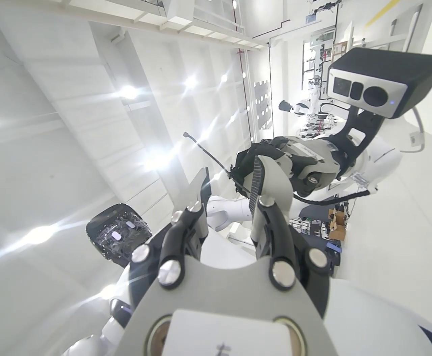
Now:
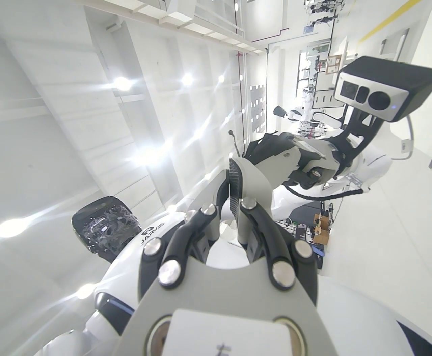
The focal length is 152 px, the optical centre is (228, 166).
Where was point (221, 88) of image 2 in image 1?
[225, 87]
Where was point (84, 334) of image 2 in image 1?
[101, 340]
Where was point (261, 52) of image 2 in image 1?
[263, 47]
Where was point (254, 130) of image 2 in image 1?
[261, 127]
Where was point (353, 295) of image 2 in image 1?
[369, 300]
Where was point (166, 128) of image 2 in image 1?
[173, 131]
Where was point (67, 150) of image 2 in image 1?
[83, 160]
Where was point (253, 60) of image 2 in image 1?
[255, 56]
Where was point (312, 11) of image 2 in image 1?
[313, 0]
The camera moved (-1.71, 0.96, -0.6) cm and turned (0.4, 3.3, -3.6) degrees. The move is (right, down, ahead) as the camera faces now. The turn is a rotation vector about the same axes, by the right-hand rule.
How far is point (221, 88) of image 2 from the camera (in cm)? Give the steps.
Match in image 1: (225, 87)
Lens distortion: small
Corrected for the turn = (225, 87) rotated by (-0.4, -3.3, 3.6) degrees = (221, 88)
Parallax in x = 221 - 221 = 0 px, too small to triangulate
Depth by eye ≈ 626.7 cm
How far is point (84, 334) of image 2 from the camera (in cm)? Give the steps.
Match in image 1: (101, 340)
Lens distortion: too large to triangulate
Depth by eye ≈ 29.6 cm
